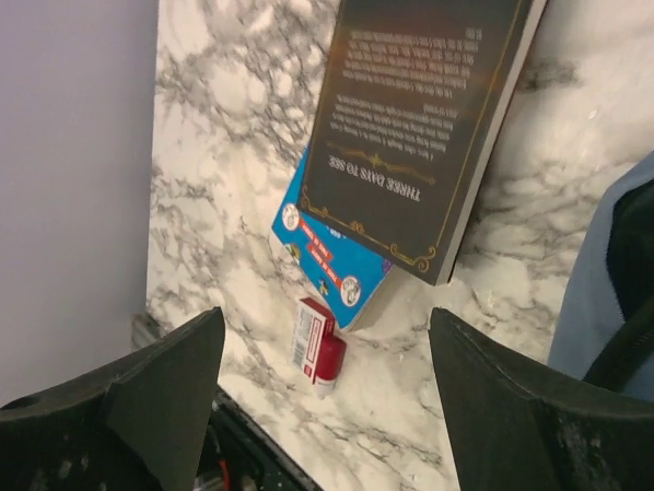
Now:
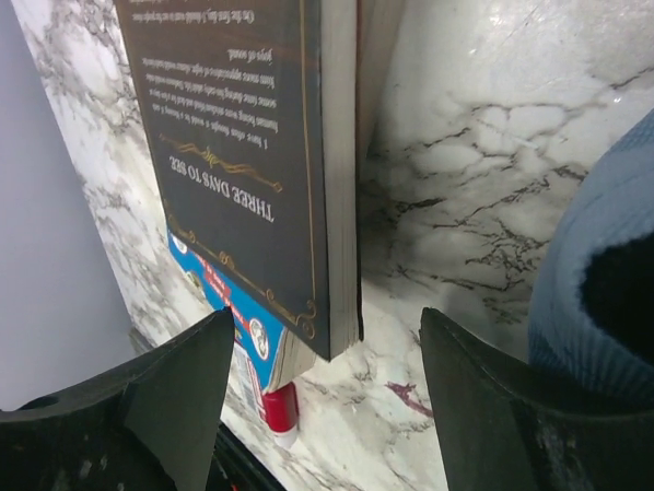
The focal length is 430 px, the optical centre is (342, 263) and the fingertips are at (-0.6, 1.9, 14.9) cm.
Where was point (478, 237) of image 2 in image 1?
[532, 230]
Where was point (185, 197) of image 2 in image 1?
[331, 185]
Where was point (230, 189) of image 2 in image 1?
[385, 181]
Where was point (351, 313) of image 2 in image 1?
[452, 261]
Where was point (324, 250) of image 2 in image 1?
[456, 216]
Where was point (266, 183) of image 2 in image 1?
[422, 178]
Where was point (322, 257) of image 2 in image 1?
[453, 220]
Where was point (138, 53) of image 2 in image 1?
[334, 92]
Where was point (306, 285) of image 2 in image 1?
[432, 238]
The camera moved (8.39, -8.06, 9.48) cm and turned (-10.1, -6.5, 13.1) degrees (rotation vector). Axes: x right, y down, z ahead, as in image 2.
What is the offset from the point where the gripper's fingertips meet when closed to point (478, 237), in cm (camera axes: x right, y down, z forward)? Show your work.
Match in image 1: (532, 230)
Lens distortion: small
Without the rotation = (532, 230) rotated by (10.1, 6.5, -13.1) degrees = (579, 95)
Parallax in y = 95 - 237 = -142 px
Pixels from centre = 95 - 263 = -168 px
Depth = (focal length * move down - pixels from centre * move ahead) / parallax = (430 * (-8.06) - (-168) * 9.48) / (-142) = (-3465.8 - (-1592.64)) / (-142) = -1873.16 / (-142) = 13.2 cm
Right of the camera = (x - centre x) * depth / focal length = (478 - 342) * 13.2 / 430 = 4.2 cm
Down from the camera = (y - centre y) * depth / focal length = (237 - 263) * 13.2 / 430 = -0.8 cm
Offset = (right, down, depth) - fingertips = (4.2, -0.8, 13.2) - (-0.6, 1.9, 14.9) = (4.8, -2.7, -1.7) cm
Between the fingers? no
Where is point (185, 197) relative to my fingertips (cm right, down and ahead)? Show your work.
Match in image 1: (331, 185)
Lens distortion: small
Without the rotation = (331, 185) rotated by (10.1, 6.5, -13.1) degrees = (353, 103)
Parallax in x = 353 - 185 = 168 px
Pixels from centre = 353 - 342 = 11 px
Depth = (focal length * move right - pixels from centre * move ahead) / parallax = (430 * 8.39 - 11 * 9.48) / 168 = (3607.7 - 104.28) / 168 = 3503.42 / 168 = 20.9 cm
Right of the camera = (x - centre x) * depth / focal length = (185 - 342) * 20.9 / 430 = -7.6 cm
Down from the camera = (y - centre y) * depth / focal length = (197 - 263) * 20.9 / 430 = -3.2 cm
Offset = (right, down, depth) - fingertips = (-7.6, -3.2, 20.9) - (-0.6, 1.9, 14.9) = (-7.0, -5.1, 6.0) cm
Between the fingers? no
